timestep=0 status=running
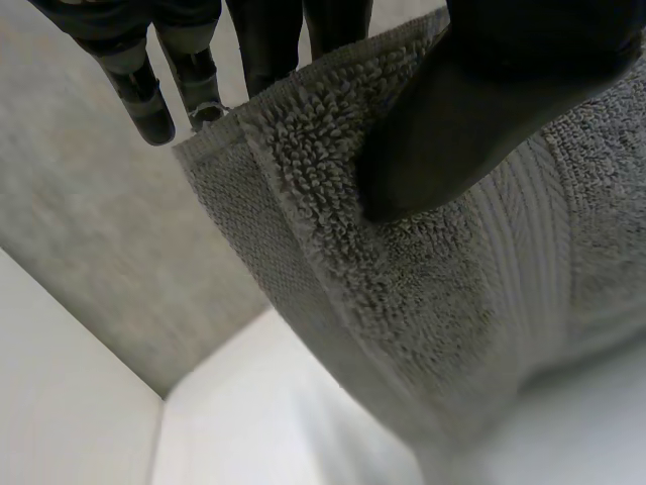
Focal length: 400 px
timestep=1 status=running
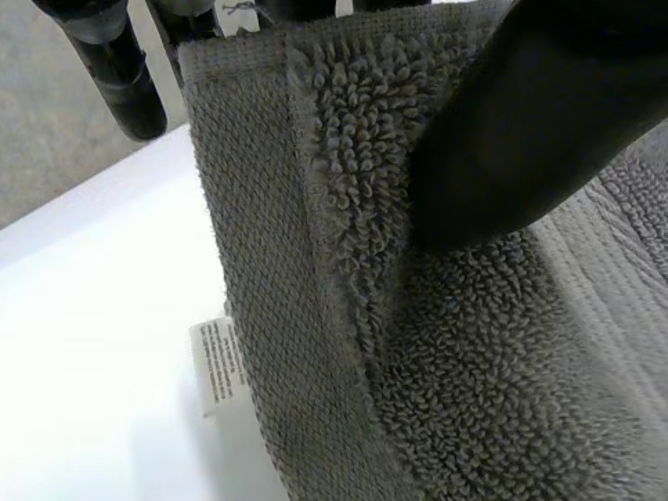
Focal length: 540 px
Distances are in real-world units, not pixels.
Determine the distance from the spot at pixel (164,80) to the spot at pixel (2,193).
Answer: Estimated: 20.6 centimeters.
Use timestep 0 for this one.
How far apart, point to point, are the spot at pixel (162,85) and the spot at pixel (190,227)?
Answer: Somewhere around 23.5 centimeters.
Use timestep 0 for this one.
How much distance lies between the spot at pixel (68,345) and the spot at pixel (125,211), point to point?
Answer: About 22.6 centimeters, straight-line.
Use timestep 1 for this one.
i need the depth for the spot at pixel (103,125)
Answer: Its depth is about 60.7 centimeters.
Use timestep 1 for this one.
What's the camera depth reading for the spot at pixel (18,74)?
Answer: I'd estimate 55.8 centimeters.
